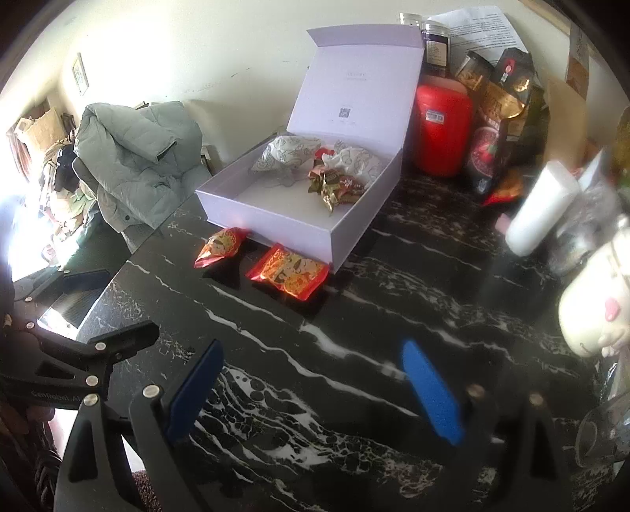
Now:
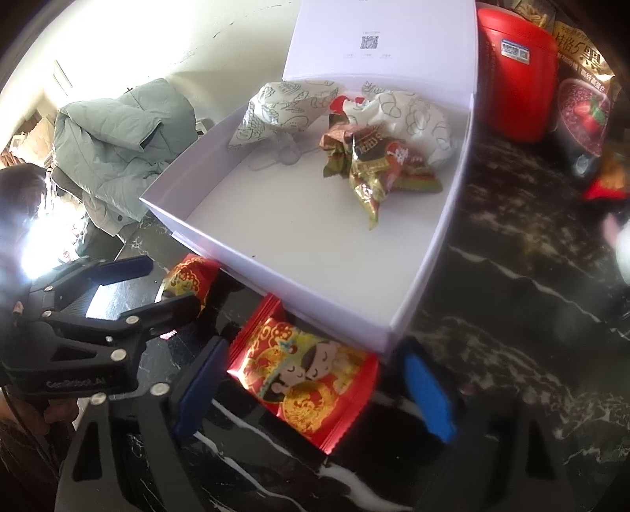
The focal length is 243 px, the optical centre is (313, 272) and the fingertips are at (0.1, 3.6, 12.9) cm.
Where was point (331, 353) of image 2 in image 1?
[307, 263]
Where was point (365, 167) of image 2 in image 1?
[328, 187]
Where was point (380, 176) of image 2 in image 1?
[335, 192]
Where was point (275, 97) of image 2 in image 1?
[285, 146]
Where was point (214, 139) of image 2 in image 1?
[242, 164]
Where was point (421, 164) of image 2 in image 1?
[359, 188]
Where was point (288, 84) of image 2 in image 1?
[293, 138]
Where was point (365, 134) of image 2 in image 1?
[330, 172]
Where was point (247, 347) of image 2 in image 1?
[265, 262]
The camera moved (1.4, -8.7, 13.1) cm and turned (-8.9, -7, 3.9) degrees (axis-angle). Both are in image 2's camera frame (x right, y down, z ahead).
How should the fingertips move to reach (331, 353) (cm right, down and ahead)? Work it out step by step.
Same point in image 1: (307, 263)
Lens distortion: small
Corrected for the turn = (307, 263) rotated by (8.9, 7, -3.9) degrees = (335, 224)
Disparity in y = 224 − 353 = -129 px
Pixels from centre = 224 − 272 = -48 px
Depth = (focal length × move down − pixels from centre × move ahead) / disparity = (243 × (-8.7) − (-48) × 13.1) / (-129) = (-2114.1 − (-628.8)) / (-129) = -1485.3 / (-129) = 11.5 cm
Right of the camera ≈ 0.9 cm
Down from the camera ≈ 4.0 cm
Offset = (right, down, depth) − fingertips = (0.9, 4.0, 11.5) − (0.1, 3.6, 12.9) = (0.8, 0.4, -1.4) cm
Between the fingers? yes
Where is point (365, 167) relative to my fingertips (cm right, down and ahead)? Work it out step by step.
Same point in image 1: (328, 187)
Lens distortion: small
Corrected for the turn = (328, 187) rotated by (8.9, 7, -3.9) degrees = (353, 138)
Disparity in y = 138 − 167 = -29 px
Pixels from centre = 138 − 272 = -134 px
Depth = (focal length × move down − pixels from centre × move ahead) / disparity = (243 × (-8.7) − (-134) × 13.1) / (-29) = (-2114.1 − (-1755.4)) / (-29) = -358.7 / (-29) = 12.4 cm
Right of the camera ≈ 3.0 cm
Down from the camera ≈ -5.8 cm
Offset = (right, down, depth) − fingertips = (3.0, -5.8, 12.4) − (0.1, 3.6, 12.9) = (2.9, -9.4, -0.5) cm
Between the fingers? no
